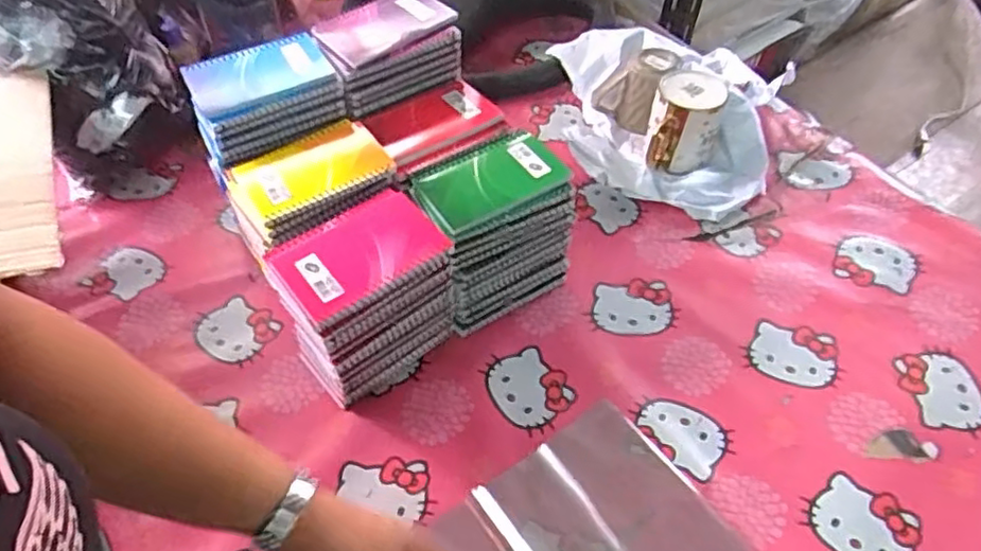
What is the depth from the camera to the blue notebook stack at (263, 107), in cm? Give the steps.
Edge pixels: (198, 128), (340, 78)
Actual span across the line of sight ≈ 15.1 cm
Apparent span = sqrt((340 - 198)^2 + (128 - 78)^2) = 151 px
Focal length ≈ 690 px
Depth = focal length * actual span / apparent span = 690 * 15.1 / 151 = 69.0 cm
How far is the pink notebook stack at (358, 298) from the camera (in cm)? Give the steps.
Edge pixels: (294, 329), (452, 244)
Actual span across the line of sight ≈ 16.6 cm
Apparent span = sqrt((452 - 294)^2 + (329 - 244)^2) = 179 px
Depth = focal length * actual span / apparent span = 690 * 16.6 / 179 = 64.0 cm
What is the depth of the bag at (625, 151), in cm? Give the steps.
Edge pixels: (562, 131), (763, 130)
Actual span across the line of sight ≈ 24.9 cm
Apparent span = sqrt((763 - 562)^2 + (131 - 130)^2) = 201 px
Depth = focal length * actual span / apparent span = 690 * 24.9 / 201 = 85.5 cm
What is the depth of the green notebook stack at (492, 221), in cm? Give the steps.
Edge pixels: (527, 132), (463, 334)
Actual span across the line of sight ≈ 21.4 cm
Apparent span = sqrt((527 - 463)^2 + (334 - 132)^2) = 212 px
Depth = focal length * actual span / apparent span = 690 * 21.4 / 212 = 69.7 cm
